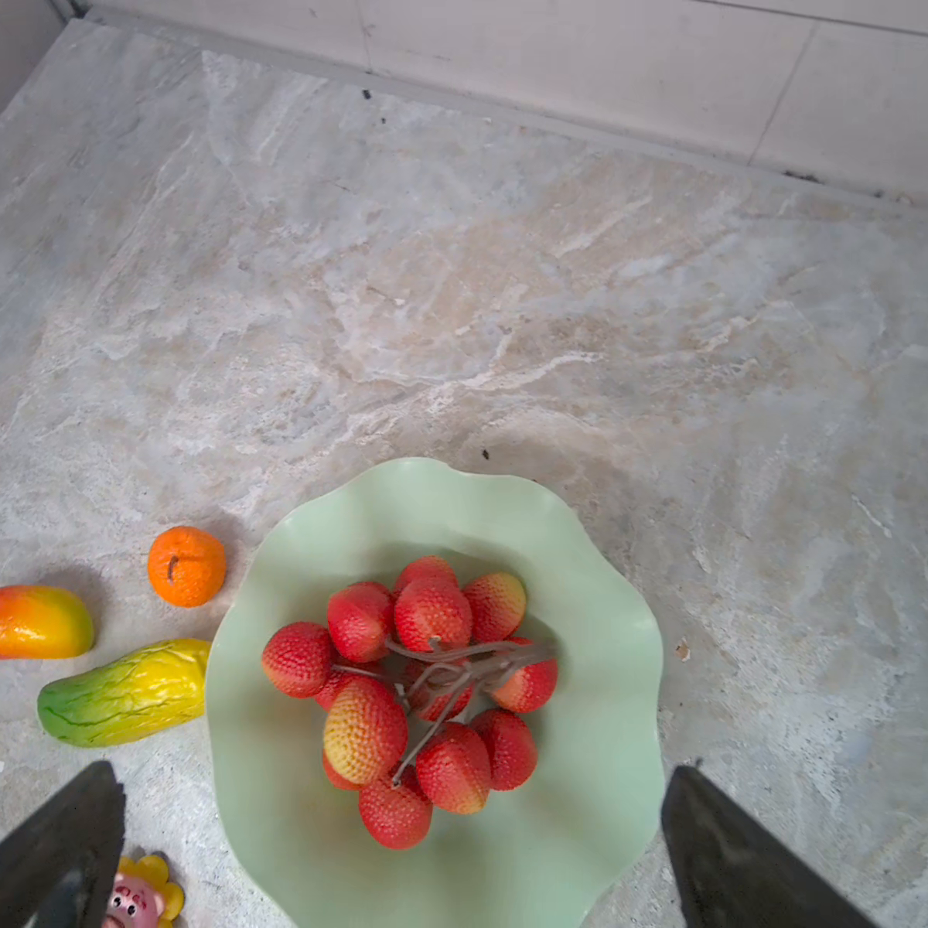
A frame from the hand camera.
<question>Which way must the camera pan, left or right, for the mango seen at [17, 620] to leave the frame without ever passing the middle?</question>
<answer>right</answer>
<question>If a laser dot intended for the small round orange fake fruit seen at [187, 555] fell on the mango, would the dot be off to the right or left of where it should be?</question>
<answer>left</answer>
